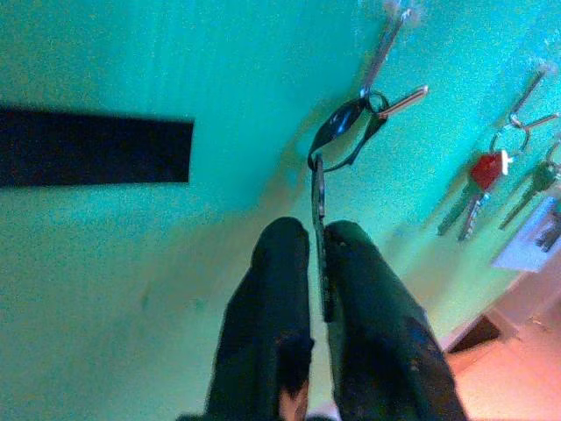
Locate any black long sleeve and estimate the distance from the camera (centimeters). This photo doesn't show any black long sleeve.
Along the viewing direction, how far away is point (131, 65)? Roughly 7.0 centimetres.
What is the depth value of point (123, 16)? Looks like 6.4 centimetres.
